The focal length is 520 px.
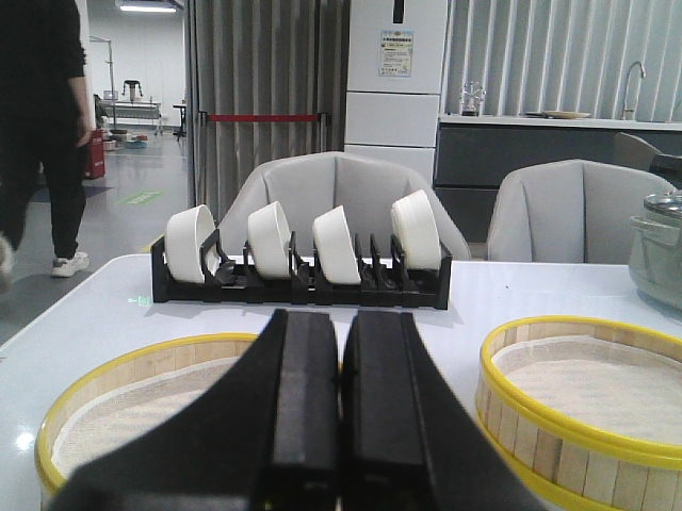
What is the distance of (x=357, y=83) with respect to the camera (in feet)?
10.939

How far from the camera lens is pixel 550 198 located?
1123mm

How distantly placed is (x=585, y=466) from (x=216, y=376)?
0.297 m

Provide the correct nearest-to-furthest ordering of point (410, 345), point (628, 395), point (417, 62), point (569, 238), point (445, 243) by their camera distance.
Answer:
point (410, 345) → point (628, 395) → point (445, 243) → point (569, 238) → point (417, 62)

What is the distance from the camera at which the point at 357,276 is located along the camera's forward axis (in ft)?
2.308

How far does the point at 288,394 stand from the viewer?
8.5 cm

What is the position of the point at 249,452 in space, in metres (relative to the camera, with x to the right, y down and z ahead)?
(-0.012, 0.029, 0.069)

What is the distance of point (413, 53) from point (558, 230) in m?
2.416

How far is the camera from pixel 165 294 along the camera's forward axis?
701mm

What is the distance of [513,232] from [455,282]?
0.289m

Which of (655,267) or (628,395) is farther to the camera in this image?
(655,267)

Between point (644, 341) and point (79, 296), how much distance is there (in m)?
0.678

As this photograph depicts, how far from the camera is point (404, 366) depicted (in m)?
0.094

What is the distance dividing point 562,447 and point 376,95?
3.151 m

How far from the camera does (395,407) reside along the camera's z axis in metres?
0.082

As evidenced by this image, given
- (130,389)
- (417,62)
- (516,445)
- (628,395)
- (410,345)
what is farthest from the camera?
(417,62)

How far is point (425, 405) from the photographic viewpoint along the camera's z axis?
0.273 feet

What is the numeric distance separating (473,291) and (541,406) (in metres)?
0.422

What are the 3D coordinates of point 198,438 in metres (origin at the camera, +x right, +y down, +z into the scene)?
(-0.019, 0.028, 0.070)

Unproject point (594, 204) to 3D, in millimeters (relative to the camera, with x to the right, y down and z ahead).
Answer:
(545, -58, 1137)

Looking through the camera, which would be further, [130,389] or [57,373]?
[57,373]

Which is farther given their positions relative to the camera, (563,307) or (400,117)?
(400,117)

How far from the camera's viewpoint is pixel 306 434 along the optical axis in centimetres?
7.6
